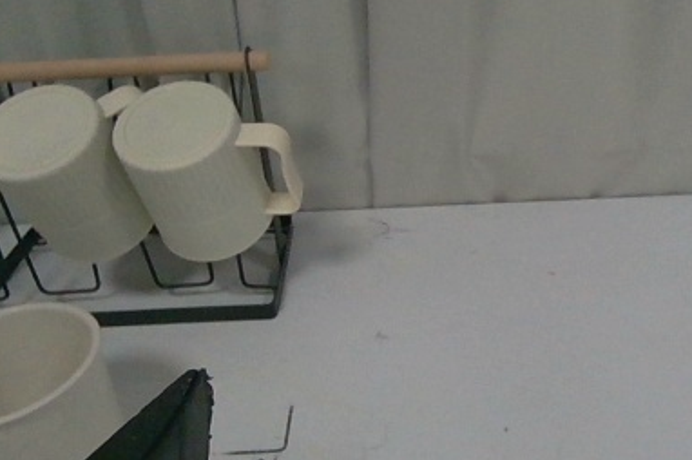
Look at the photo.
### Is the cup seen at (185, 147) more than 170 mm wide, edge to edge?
no

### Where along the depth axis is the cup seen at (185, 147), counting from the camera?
42.4 cm

